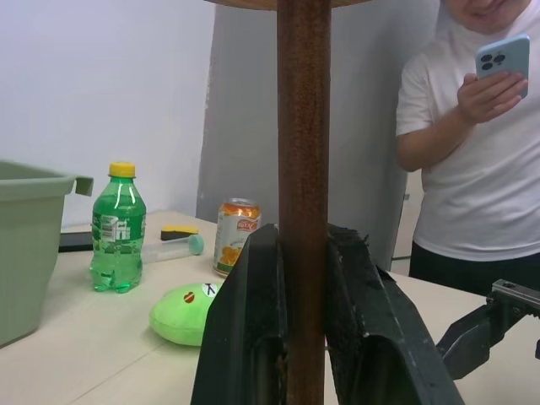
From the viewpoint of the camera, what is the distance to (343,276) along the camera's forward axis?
0.067 metres

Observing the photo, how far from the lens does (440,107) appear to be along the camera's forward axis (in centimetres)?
76.7

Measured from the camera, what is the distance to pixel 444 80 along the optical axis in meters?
0.763

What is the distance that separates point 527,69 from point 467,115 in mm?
131

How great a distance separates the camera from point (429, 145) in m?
0.771

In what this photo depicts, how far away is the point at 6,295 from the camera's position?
0.268 meters

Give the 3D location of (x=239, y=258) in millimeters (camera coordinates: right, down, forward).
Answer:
(-7, 13, 77)

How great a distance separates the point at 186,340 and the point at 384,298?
0.937 feet

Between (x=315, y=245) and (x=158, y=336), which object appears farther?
(x=158, y=336)

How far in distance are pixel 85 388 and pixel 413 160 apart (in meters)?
0.782

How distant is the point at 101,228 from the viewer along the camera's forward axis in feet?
1.278

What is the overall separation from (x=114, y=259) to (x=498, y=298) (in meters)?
0.380

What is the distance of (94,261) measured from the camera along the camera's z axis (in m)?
0.400

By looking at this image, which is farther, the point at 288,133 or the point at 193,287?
the point at 193,287

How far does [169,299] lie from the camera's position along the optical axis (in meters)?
0.326

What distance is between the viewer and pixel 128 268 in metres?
0.409

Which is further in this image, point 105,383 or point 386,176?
point 386,176

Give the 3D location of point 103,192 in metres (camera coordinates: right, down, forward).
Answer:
(-0.202, -0.013, 0.400)

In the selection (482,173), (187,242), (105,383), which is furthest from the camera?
(482,173)

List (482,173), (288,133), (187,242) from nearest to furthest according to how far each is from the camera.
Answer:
(288,133), (187,242), (482,173)

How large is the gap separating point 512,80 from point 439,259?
455 millimetres

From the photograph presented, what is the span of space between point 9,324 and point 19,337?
2.6cm

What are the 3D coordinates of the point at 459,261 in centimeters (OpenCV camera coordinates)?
(46.7, 14.2, 81.6)
